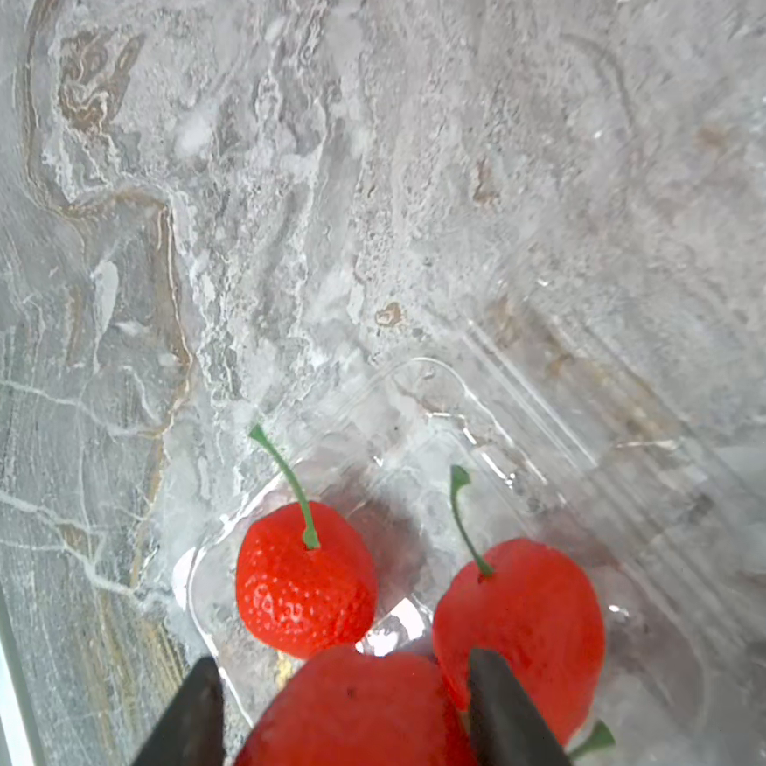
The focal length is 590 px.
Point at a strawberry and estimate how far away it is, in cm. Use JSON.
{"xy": [307, 586], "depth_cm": 14.4}
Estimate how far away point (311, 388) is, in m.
0.19
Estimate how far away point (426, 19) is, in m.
0.20
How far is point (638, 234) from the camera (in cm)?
16.4
